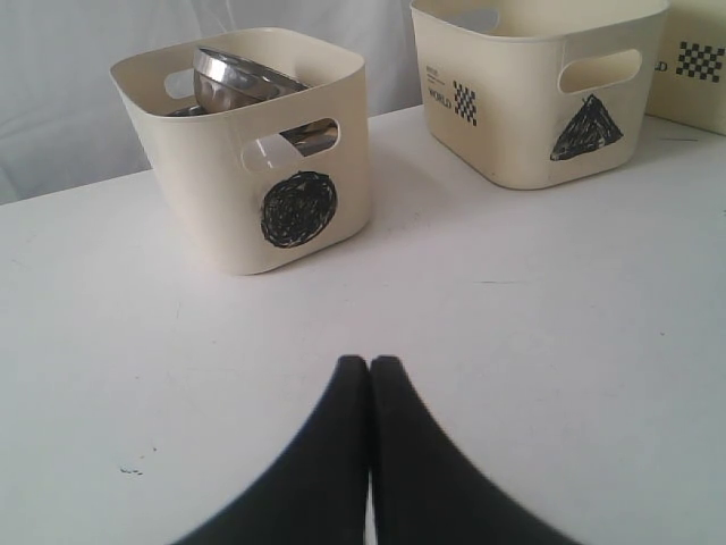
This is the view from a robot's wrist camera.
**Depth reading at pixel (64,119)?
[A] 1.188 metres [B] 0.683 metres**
[B]

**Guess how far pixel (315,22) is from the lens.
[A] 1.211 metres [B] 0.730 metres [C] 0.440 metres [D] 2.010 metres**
[B]

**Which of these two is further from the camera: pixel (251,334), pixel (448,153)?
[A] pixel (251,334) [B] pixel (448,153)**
[B]

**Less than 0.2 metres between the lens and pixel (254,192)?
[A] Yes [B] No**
[B]

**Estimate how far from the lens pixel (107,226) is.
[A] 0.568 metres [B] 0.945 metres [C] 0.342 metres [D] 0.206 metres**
[A]

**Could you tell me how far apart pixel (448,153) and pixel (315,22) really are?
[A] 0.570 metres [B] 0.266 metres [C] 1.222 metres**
[B]

